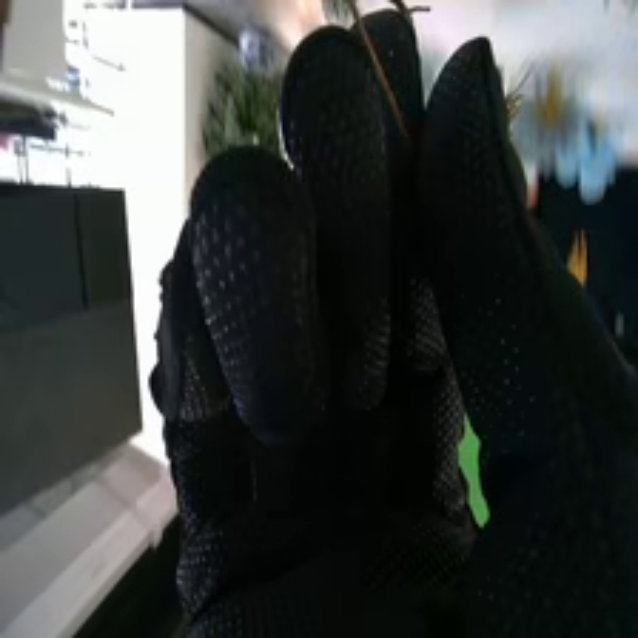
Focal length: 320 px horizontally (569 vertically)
Out of the spot at [135, 101] and the spot at [46, 610], which is closer in?
the spot at [46, 610]
If I'm looking through this camera, how far away is the spot at [180, 169], in m?
~2.49 m
Order the spot at [106, 474] and the spot at [103, 571] by distance to the camera: which is closest?
the spot at [103, 571]
Is the spot at [46, 591] more than 4 m from where the picture was taken?
nope
Can you tell how far the spot at [272, 52] is from the camera, in m?
~2.70 m
What's the straight distance from the spot at [46, 591] over to the spot at [106, 474], in m?
~0.74 m
